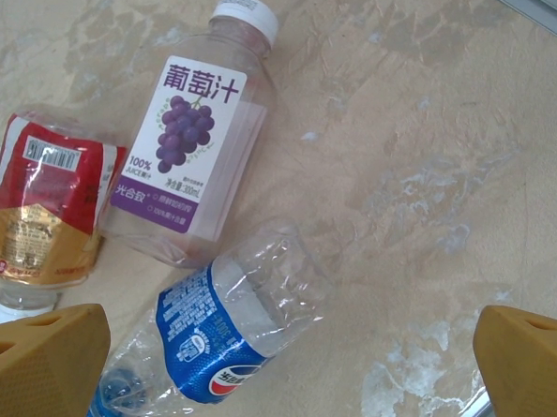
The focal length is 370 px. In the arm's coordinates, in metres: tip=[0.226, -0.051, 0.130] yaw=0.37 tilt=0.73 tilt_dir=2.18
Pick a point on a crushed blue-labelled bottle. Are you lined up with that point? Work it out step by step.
Crushed blue-labelled bottle: pixel (226, 323)
Going straight down, the gripper lands at: (328, 303)
Offset right in the picture ≈ -0.047 m
Offset up in the picture ≈ -0.010 m
Picture right, in the arm's axes = (cos(yaw), sin(yaw)) = (cos(0.37), sin(0.37)) = (0.932, 0.362)
Picture up, in the arm's axes = (-sin(yaw), cos(yaw)) = (-0.362, 0.932)
Move = offset right × picture right + offset up × picture up = -0.047 × (0.932, 0.362) + (-0.010) × (-0.362, 0.932) = (-0.040, -0.026) m
New position = tip + move = (0.226, -0.051) + (-0.040, -0.026) = (0.186, -0.077) m
Length of the move = √((-0.040)² + (-0.026)²) = 0.048 m
Lined up (within 0.02 m)? 0.048 ≥ 0.02, so no
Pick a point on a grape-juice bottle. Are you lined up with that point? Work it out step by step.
Grape-juice bottle: pixel (192, 146)
Going straight down, the gripper lands at: (328, 303)
Offset right in the picture ≈ -0.072 m
Offset up in the picture ≈ 0.080 m
Picture right, in the arm's axes = (cos(yaw), sin(yaw)) = (cos(0.37), sin(0.37)) = (0.932, 0.362)
Picture up, in the arm's axes = (-sin(yaw), cos(yaw)) = (-0.362, 0.932)
Move = offset right × picture right + offset up × picture up = -0.072 × (0.932, 0.362) + 0.080 × (-0.362, 0.932) = (-0.096, 0.048) m
New position = tip + move = (0.226, -0.051) + (-0.096, 0.048) = (0.130, -0.003) m
Length of the move = √((-0.096)² + 0.048²) = 0.107 m
Lined up (within 0.02 m)? 0.107 ≥ 0.02, so no
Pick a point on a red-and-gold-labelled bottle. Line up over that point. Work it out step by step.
Red-and-gold-labelled bottle: pixel (52, 202)
Going straight down, the gripper lands at: (328, 303)
Offset right in the picture ≈ -0.145 m
Offset up in the picture ≈ 0.050 m
Picture right, in the arm's axes = (cos(yaw), sin(yaw)) = (cos(0.37), sin(0.37)) = (0.932, 0.362)
Picture up, in the arm's axes = (-sin(yaw), cos(yaw)) = (-0.362, 0.932)
Move = offset right × picture right + offset up × picture up = -0.145 × (0.932, 0.362) + 0.050 × (-0.362, 0.932) = (-0.153, -0.006) m
New position = tip + move = (0.226, -0.051) + (-0.153, -0.006) = (0.073, -0.057) m
Length of the move = √((-0.153)² + (-0.006)²) = 0.153 m
Lined up before moving (within 0.02 m)? 0.153 ≥ 0.02, so no
